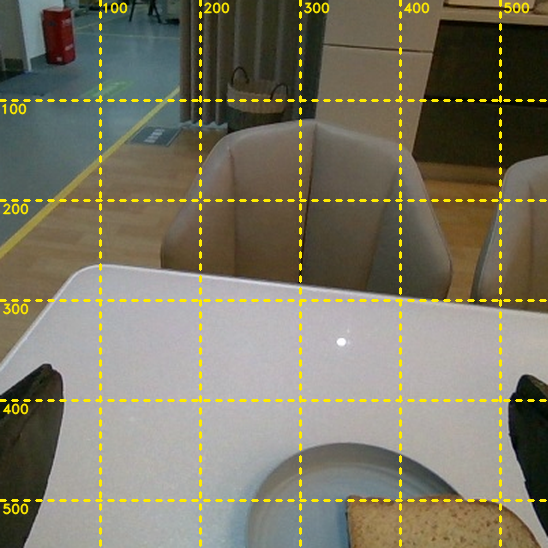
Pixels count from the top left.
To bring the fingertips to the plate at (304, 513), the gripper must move 5.3 cm right, 34.7 cm down and 22.7 cm forward.
